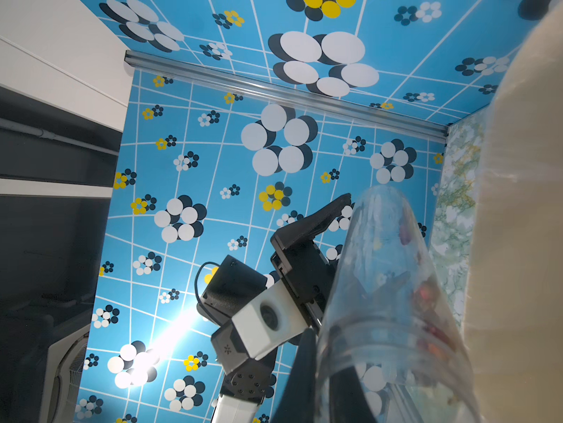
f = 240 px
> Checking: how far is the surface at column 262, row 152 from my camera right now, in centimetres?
72.0 centimetres, roughly.
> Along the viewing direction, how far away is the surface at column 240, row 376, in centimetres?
Estimated at 31.9 centimetres.
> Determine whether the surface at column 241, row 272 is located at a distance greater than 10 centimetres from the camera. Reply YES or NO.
YES
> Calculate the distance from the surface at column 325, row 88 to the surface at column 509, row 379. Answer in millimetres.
Best guess: 638 millimetres.
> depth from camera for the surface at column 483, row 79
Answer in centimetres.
The depth is 41.5 centimetres.
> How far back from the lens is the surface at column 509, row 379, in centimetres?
11.2 centimetres or so.
